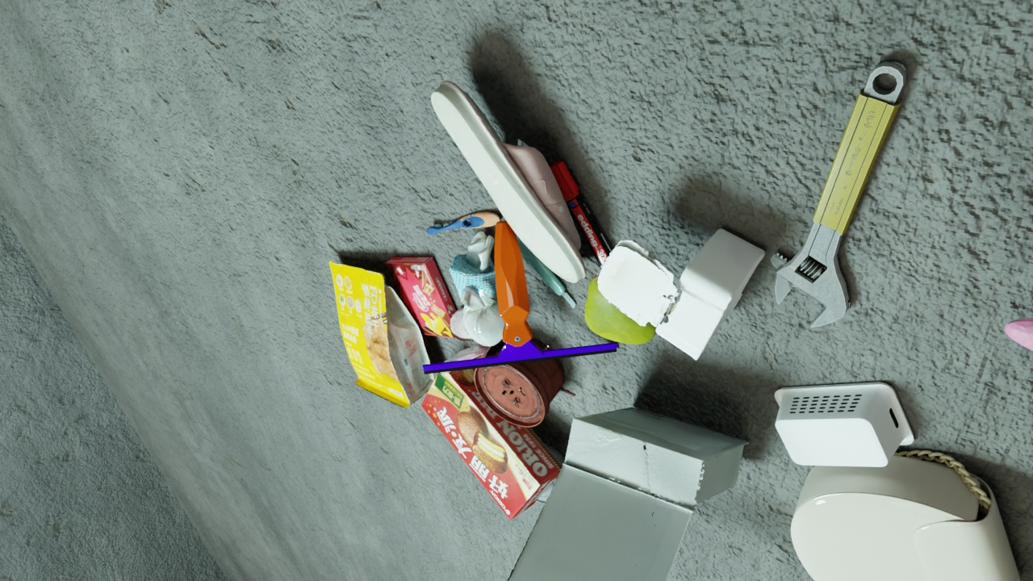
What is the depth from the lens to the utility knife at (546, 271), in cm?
94.2
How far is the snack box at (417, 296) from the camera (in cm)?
111.7
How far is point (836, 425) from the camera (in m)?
0.77
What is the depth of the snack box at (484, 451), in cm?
113.8
